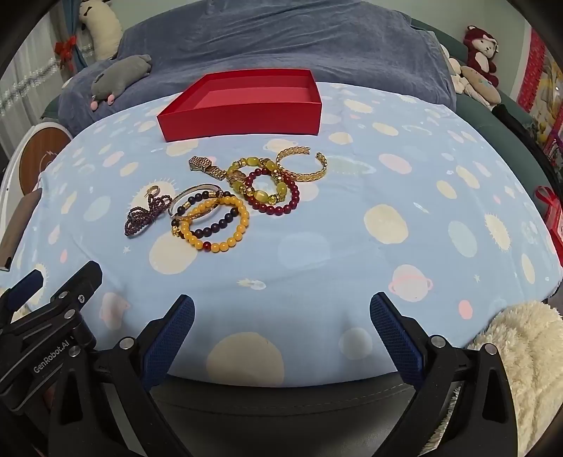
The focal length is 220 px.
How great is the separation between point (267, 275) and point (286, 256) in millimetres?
23

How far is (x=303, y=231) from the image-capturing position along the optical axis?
0.19 m

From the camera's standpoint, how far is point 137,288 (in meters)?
0.16

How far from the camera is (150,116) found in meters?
0.37

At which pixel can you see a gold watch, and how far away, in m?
[204,165], 0.234 m

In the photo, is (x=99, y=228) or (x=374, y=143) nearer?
(x=99, y=228)

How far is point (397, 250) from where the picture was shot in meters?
0.18

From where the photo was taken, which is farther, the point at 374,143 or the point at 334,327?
the point at 374,143

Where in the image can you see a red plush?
(480, 53)

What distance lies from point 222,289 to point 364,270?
0.12 meters

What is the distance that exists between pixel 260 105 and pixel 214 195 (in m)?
0.14

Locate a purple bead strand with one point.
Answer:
(141,218)

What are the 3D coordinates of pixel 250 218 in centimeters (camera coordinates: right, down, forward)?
(-2.9, -1.7, 19.9)

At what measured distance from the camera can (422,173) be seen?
9.59 inches

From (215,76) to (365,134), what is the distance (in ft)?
1.20

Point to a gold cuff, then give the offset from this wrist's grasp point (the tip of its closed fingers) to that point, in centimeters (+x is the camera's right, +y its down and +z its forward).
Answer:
[317, 174], offset (3.7, -10.5, 10.1)

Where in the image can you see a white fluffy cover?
(520, 351)

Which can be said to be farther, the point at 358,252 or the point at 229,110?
the point at 229,110

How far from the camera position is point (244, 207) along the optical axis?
19.5cm

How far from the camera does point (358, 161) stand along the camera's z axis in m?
0.25

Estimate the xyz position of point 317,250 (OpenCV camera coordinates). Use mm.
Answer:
(29, 11, 180)

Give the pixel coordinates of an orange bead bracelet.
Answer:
(242, 224)

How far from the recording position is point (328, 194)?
0.22 meters
